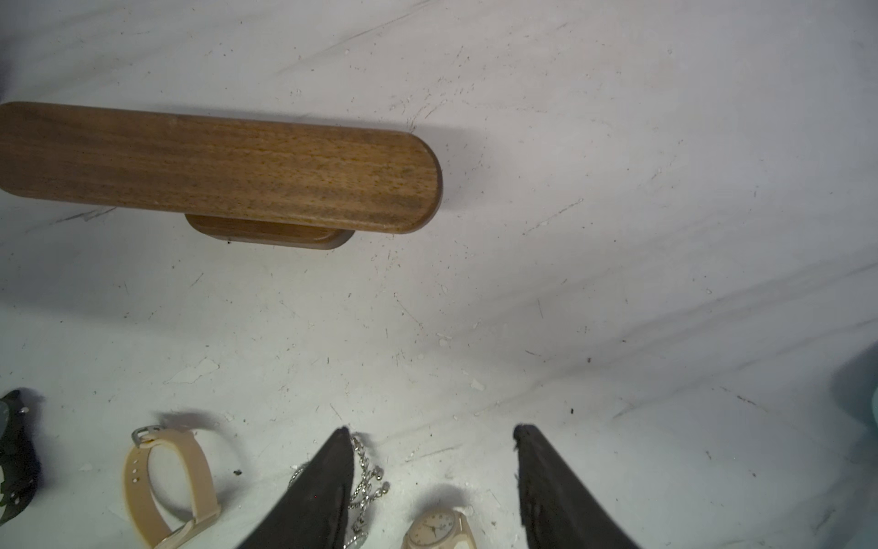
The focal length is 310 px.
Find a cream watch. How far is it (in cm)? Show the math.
Position in the image: (439, 527)
Endpoints: (409, 528), (470, 528)
Size in the image = 470 − 409 = 61 px
Physical size ≈ 3.8 cm
Distance from the camera = focal length × physical size ÷ size in the image = 310 × 3.8 ÷ 61 = 19.3 cm
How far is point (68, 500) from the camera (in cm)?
21.0
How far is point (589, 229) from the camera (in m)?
0.235
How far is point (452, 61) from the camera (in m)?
0.266
